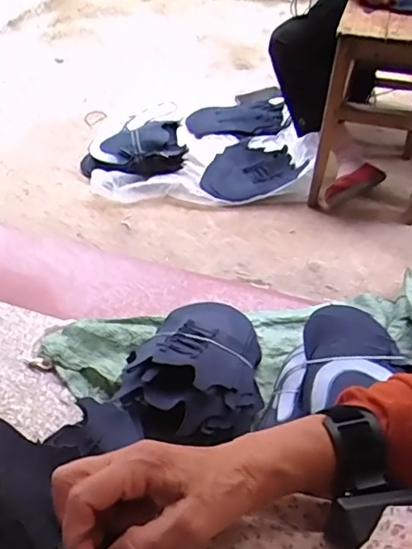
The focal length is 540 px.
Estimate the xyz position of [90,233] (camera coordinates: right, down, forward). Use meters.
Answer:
(-0.292, -0.104, 1.340)

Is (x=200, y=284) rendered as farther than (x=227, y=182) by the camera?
No

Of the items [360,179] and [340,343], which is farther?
[360,179]

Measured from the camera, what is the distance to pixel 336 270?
125.8cm

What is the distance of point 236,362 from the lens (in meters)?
0.92

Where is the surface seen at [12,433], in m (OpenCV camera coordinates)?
(-0.134, 0.110, 0.357)

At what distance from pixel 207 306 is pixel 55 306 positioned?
0.36 metres

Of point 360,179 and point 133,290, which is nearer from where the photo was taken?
point 133,290

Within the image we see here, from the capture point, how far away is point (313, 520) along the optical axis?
0.39 metres

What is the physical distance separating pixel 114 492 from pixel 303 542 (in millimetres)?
137

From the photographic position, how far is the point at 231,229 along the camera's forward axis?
1.36 meters

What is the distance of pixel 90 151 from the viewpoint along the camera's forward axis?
1519mm

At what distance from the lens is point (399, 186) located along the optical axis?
1584mm

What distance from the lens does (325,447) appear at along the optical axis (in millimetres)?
354

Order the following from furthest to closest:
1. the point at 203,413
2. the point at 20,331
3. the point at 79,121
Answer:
the point at 79,121 > the point at 20,331 > the point at 203,413

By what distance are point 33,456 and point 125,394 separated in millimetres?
542

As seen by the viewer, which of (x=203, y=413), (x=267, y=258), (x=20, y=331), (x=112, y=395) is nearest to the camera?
(x=203, y=413)

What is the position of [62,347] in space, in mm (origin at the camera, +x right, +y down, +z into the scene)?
(-278, 142, 1018)

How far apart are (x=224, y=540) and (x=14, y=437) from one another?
0.16 meters

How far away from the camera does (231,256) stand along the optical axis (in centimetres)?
126.5

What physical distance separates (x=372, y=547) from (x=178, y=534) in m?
0.10

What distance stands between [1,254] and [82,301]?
0.24 m

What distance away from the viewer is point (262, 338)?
1.05 meters
